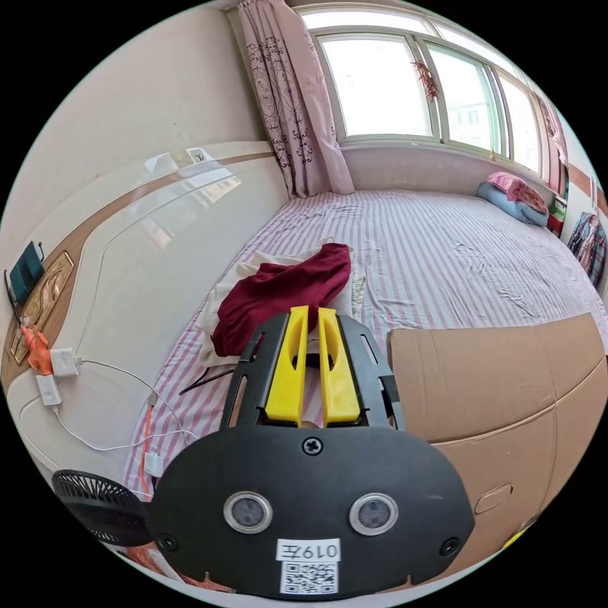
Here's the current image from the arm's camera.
Q1. Seen from the camera, which is farther off, the surface at column 449, row 322 or the surface at column 243, row 160? Answer in a sentence.
A1. Between the surface at column 449, row 322 and the surface at column 243, row 160, the greater distance from the camera belongs to the surface at column 243, row 160.

Q2. Could you tell me how far apart the surface at column 264, row 169 and the surface at column 238, row 256 really are? Answer in a sentence.
A2. The distance separating the surface at column 264, row 169 and the surface at column 238, row 256 is roughly 28 inches.

Q3. the depth at the surface at column 256, row 246? Answer in a sentence.
A3. From the viewpoint of this photo, the surface at column 256, row 246 is 32 inches away.

Q4. How much distance separates the camera from the surface at column 264, row 169? Answer in a sentence.
A4. The camera sees the surface at column 264, row 169 at a depth of 38 inches.

Q5. So how far away from us is the surface at column 238, row 256 in this picture? Answer in a sentence.
A5. The image puts the surface at column 238, row 256 at a depth of 30 inches.

Q6. Camera distance of the surface at column 366, row 163? Answer in a sentence.
A6. The surface at column 366, row 163 lies at roughly 45 inches from the camera.

